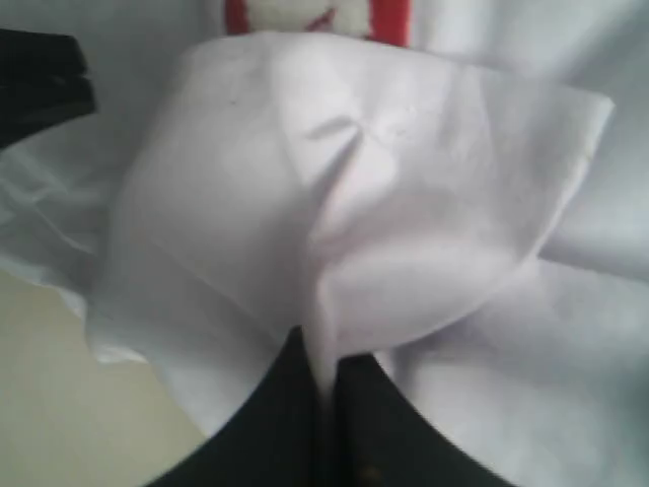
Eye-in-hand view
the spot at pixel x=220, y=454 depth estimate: 0.067 meters.
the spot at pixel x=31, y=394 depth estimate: 0.274 meters.
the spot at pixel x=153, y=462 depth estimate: 0.230 meters.
